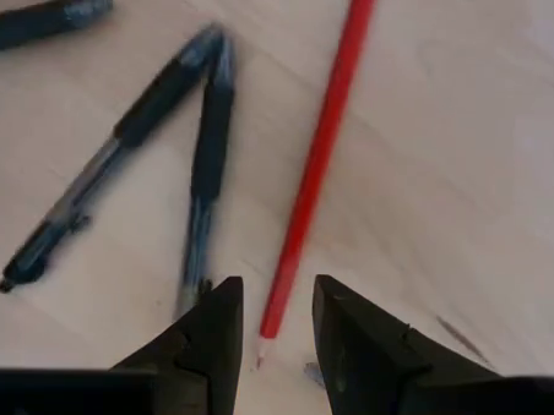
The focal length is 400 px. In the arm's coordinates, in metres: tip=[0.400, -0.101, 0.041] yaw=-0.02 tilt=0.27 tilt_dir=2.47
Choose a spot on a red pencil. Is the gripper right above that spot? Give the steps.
Red pencil: at (342, 78)
Spot straight below the gripper: (294, 254)
Gap right in the picture ≈ 0.016 m
Gap up in the picture ≈ 0.063 m
Picture right, in the arm's axes = (cos(yaw), sin(yaw)) = (cos(-0.02), sin(-0.02)) = (1.000, -0.020)
Picture up, in the arm's axes = (-sin(yaw), cos(yaw)) = (0.020, 1.000)
Move = gap right · picture right + gap up · picture up = 0.016 · (1.000, -0.020) + 0.063 · (0.020, 1.000) = (0.017, 0.063) m
Target = tip + move = (0.400, -0.101) + (0.017, 0.063) = (0.417, -0.038) m
Distance to move = √(0.017² + 0.063²) = 0.065 m
Lined up (within 0.02 m)? 0.065 ≥ 0.02, so no
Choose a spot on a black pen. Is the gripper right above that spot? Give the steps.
Black pen: at (220, 87)
Spot straight below the gripper: (294, 254)
Gap right in the picture ≈ -0.026 m
Gap up in the picture ≈ 0.060 m
Picture right, in the arm's axes = (cos(yaw), sin(yaw)) = (cos(-0.02), sin(-0.02)) = (1.000, -0.020)
Picture up, in the arm's axes = (-sin(yaw), cos(yaw)) = (0.020, 1.000)
Move = gap right · picture right + gap up · picture up = -0.026 · (1.000, -0.020) + 0.060 · (0.020, 1.000) = (-0.025, 0.061) m
Target = tip + move = (0.400, -0.101) + (-0.025, 0.061) = (0.375, -0.040) m
Distance to move = √((-0.025)² + 0.061²) = 0.066 m
Lined up (within 0.02 m)? 0.066 ≥ 0.02, so no
